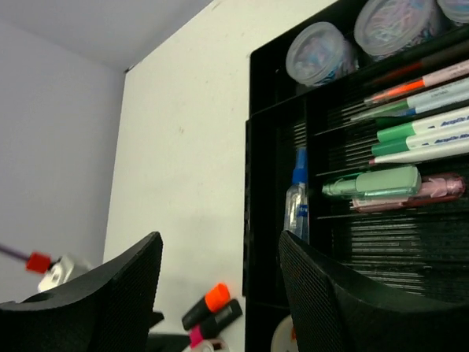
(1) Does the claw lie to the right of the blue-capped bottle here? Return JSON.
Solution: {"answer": false}
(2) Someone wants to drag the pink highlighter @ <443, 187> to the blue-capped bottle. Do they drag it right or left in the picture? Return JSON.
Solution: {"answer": "left"}
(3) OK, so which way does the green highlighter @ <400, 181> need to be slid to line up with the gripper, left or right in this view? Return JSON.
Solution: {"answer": "left"}
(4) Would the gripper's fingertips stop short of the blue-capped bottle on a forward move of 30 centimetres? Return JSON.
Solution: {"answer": false}
